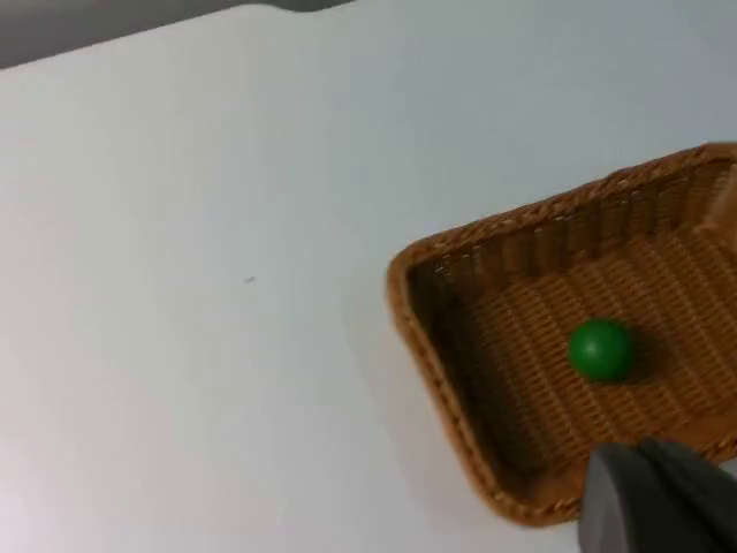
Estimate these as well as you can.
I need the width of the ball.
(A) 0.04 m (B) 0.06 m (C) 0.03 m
(A) 0.04 m
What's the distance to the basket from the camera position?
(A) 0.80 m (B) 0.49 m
(B) 0.49 m
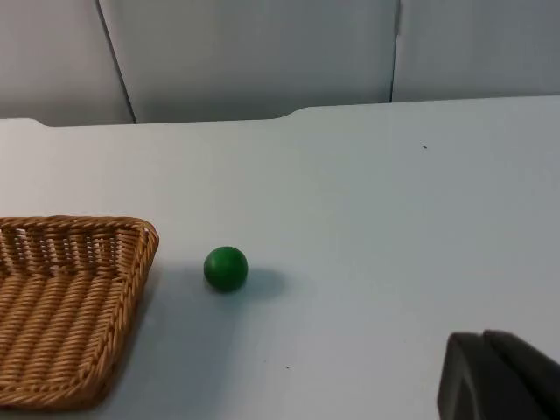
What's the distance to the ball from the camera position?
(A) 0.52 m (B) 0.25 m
(A) 0.52 m
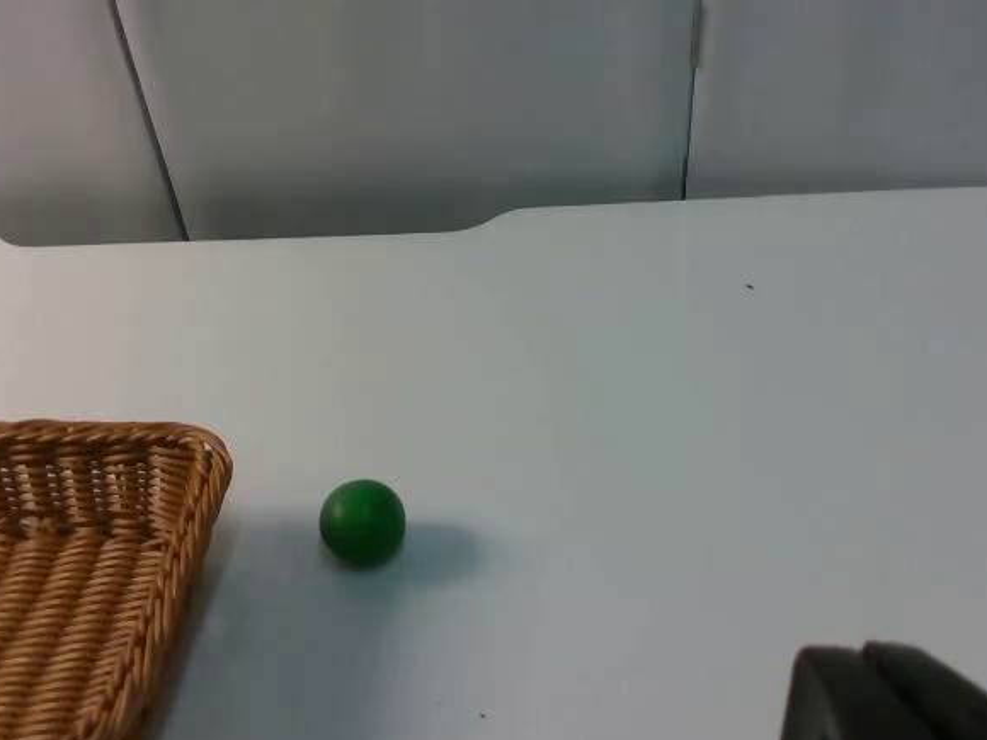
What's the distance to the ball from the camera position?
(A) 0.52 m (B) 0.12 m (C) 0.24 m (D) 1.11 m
(A) 0.52 m
